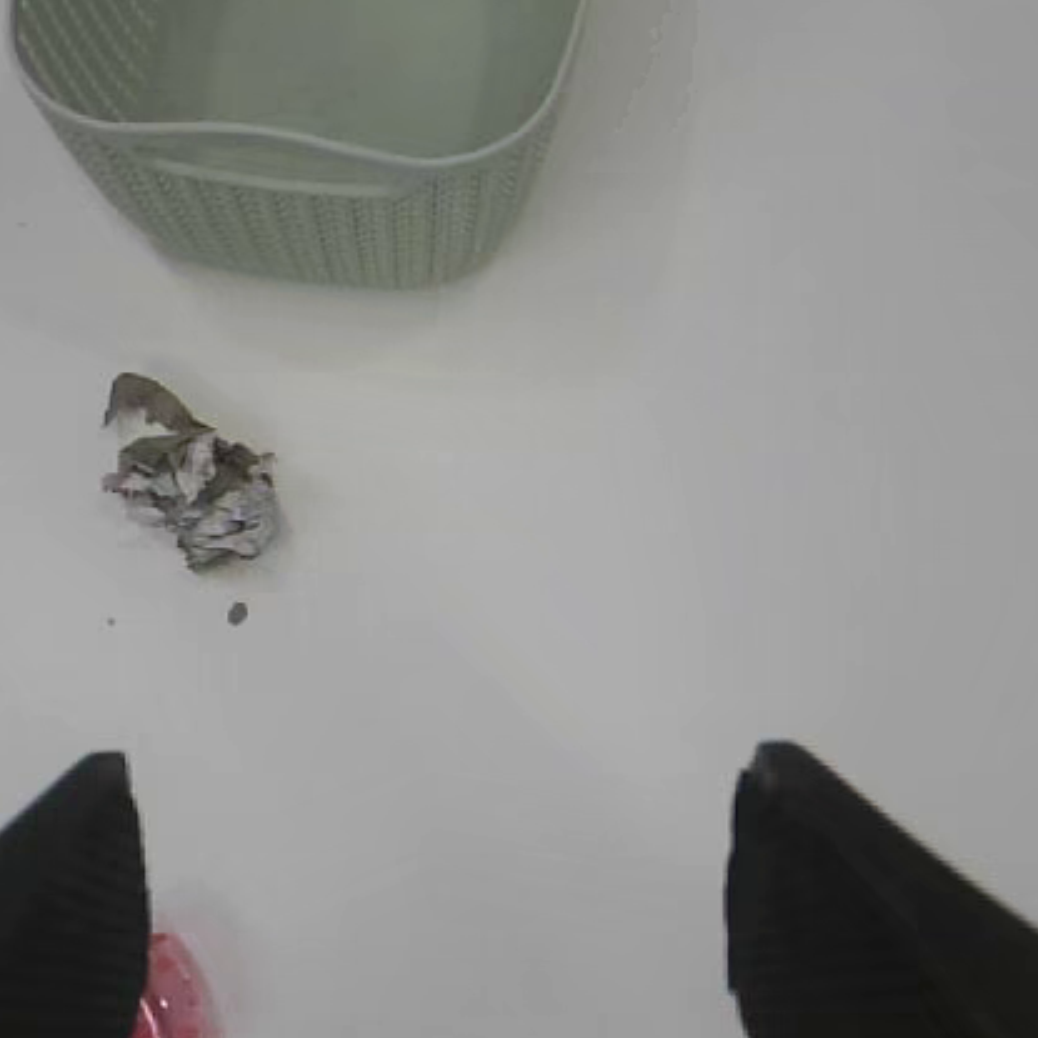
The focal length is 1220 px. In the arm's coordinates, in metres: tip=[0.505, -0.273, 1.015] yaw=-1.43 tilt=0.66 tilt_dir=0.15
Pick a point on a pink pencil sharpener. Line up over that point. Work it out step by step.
Pink pencil sharpener: at (166, 1026)
Spot straight below the gripper: (426, 806)
Gap right in the image ~ -0.068 m
Gap up in the image ~ -0.054 m
Image right, in the arm's axes = (cos(yaw), sin(yaw)) = (cos(-1.43), sin(-1.43)) = (0.140, -0.990)
Image up, in the arm's axes = (-sin(yaw), cos(yaw)) = (0.990, 0.140)
Move = gap right * image right + gap up * image up = -0.068 * (0.140, -0.990) + (-0.054) * (0.990, 0.140) = (-0.063, 0.060) m
Target = tip + move = (0.505, -0.273) + (-0.063, 0.060) = (0.442, -0.213) m
Distance to move = sqrt((-0.063)**2 + 0.060**2) = 0.087 m
Lined up to begin with (within 0.02 m)? 0.087 >= 0.02, so no
